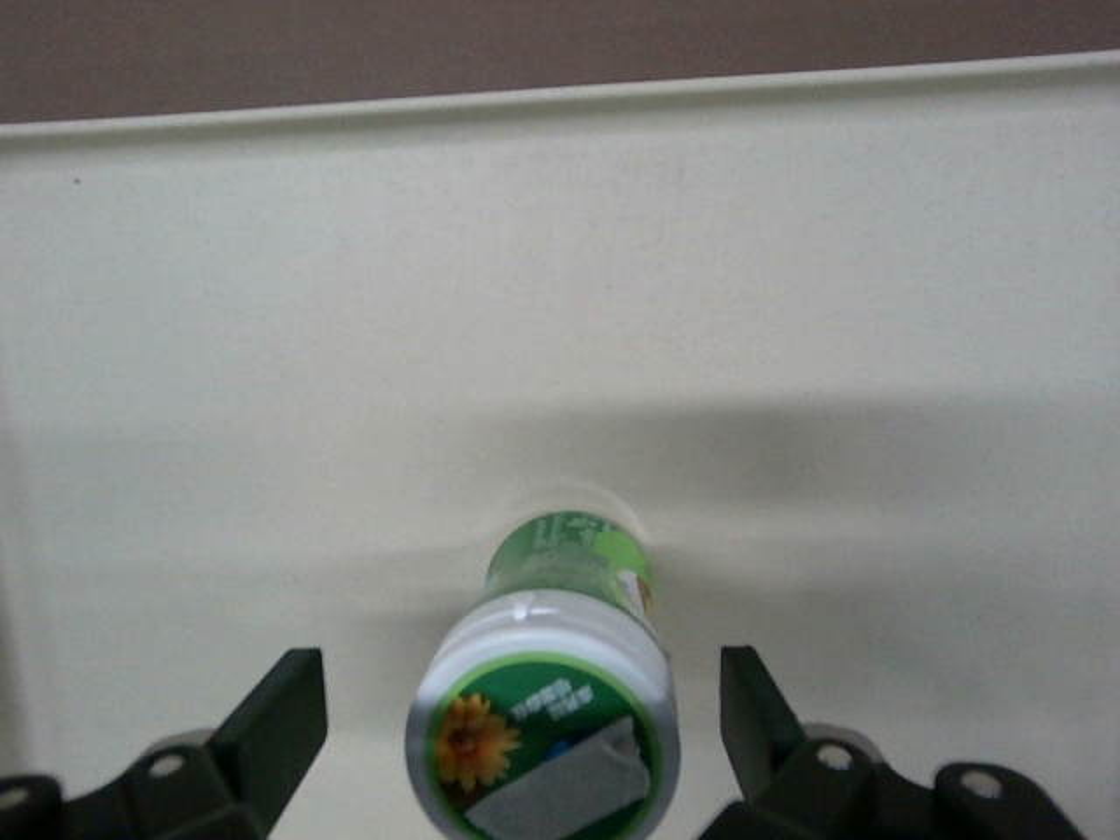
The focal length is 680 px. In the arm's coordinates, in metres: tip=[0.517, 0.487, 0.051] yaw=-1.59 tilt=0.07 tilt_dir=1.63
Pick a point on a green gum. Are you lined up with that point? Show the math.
Green gum: pixel (545, 728)
Spot straight below the gripper: (525, 652)
Error right in the picture: about 0.007 m
Error up in the picture: about -0.002 m
Picture right, in the arm's axes = (cos(yaw), sin(yaw)) = (cos(-1.59), sin(-1.59)) = (-0.019, -1.000)
Picture up, in the arm's axes = (-sin(yaw), cos(yaw)) = (1.000, -0.019)
Move = error right * picture right + error up * picture up = 0.007 * (-0.019, -1.000) + (-0.002) * (1.000, -0.019) = (-0.002, -0.007) m
Goal = tip + move = (0.517, 0.487) + (-0.002, -0.007) = (0.515, 0.480) m
Distance to move = sqrt((-0.002)^2 + (-0.007)^2) = 0.007 m
Lined up (within 0.02 m)? 0.007 < 0.02, so yes
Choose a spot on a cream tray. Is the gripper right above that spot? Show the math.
Cream tray: pixel (524, 263)
Spot straight below the gripper: (525, 652)
Error right in the picture: about -0.006 m
Error up in the picture: about 0.093 m
Picture right, in the arm's axes = (cos(yaw), sin(yaw)) = (cos(-1.59), sin(-1.59)) = (-0.019, -1.000)
Picture up, in the arm's axes = (-sin(yaw), cos(yaw)) = (1.000, -0.019)
Move = error right * picture right + error up * picture up = -0.006 * (-0.019, -1.000) + 0.093 * (1.000, -0.019) = (0.093, 0.004) m
Goal = tip + move = (0.517, 0.487) + (0.093, 0.004) = (0.610, 0.491) m
Distance to move = sqrt(0.093^2 + 0.004^2) = 0.093 m
Lined up (within 0.02 m)? 0.093 >= 0.02, so no
